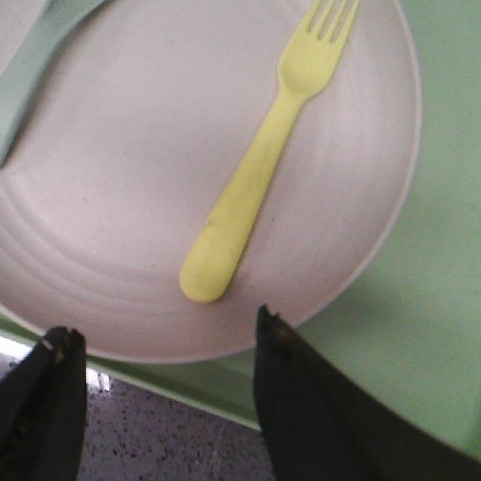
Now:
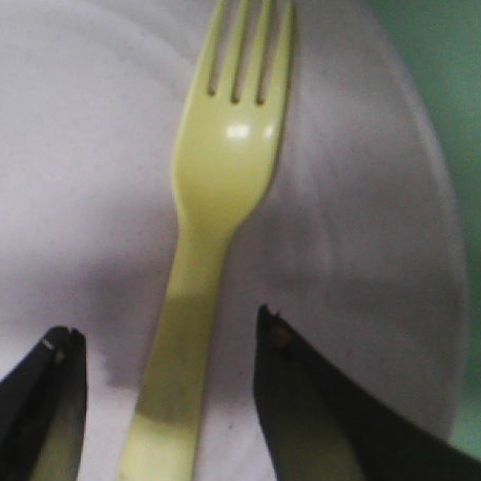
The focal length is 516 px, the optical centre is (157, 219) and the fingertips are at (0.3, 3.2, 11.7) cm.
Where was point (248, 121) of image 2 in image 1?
[324, 49]
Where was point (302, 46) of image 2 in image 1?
[361, 18]
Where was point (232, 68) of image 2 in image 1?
[321, 23]
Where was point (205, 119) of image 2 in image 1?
[302, 43]
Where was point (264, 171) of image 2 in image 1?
[327, 76]
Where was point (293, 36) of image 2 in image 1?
[356, 12]
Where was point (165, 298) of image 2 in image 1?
[255, 136]
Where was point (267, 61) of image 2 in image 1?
[340, 23]
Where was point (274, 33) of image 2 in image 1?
[347, 10]
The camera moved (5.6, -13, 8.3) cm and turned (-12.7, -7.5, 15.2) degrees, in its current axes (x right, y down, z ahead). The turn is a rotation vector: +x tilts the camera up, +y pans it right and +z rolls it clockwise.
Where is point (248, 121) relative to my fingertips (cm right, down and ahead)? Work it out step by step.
Same point in image 1: (324, 49)
Lens distortion: small
With the camera's turn undone = (324, 49) rotated by (12.7, 7.5, -15.2) degrees = (350, -159)
Parallax in y = -159 - 121 = -280 px
Pixels from centre = -159 - 219 = -378 px
Depth = (focal length * move down - pixels from centre * move ahead) / parallax = (516 * (-13) - (-378) * 8.3) / (-280) = (-6708 - (-3137.4)) / (-280) = -3570.6 / (-280) = 12.8 cm
Right of the camera = (x - centre x) * depth / focal length = (248 - 157) * 12.8 / 516 = 2.3 cm
Down from the camera = (y - centre y) * depth / focal length = (121 - 219) * 12.8 / 516 = -2.4 cm
From the fingertips = (right, down, depth) - fingertips = (2.3, -2.4, 12.8) - (0.3, 3.2, 11.7) = (2.0, -5.6, 1.1) cm
Would the fingertips close on that exact spot? no
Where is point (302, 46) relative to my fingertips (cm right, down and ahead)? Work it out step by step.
Same point in image 1: (361, 18)
Lens distortion: small
With the camera's turn undone = (361, 18) rotated by (12.7, 7.5, -15.2) degrees = (388, -216)
Parallax in y = -216 - 46 = -262 px
Pixels from centre = -216 - 219 = -435 px
Depth = (focal length * move down - pixels from centre * move ahead) / parallax = (516 * (-13) - (-435) * 8.3) / (-262) = (-6708 - (-3610.5)) / (-262) = -3097.5 / (-262) = 11.8 cm
Right of the camera = (x - centre x) * depth / focal length = (302 - 157) * 11.8 / 516 = 3.3 cm
Down from the camera = (y - centre y) * depth / focal length = (46 - 219) * 11.8 / 516 = -4.0 cm
From the fingertips = (right, down, depth) - fingertips = (3.3, -4.0, 11.8) - (0.3, 3.2, 11.7) = (3.0, -7.2, 0.1) cm
Would the fingertips close on that exact spot? no
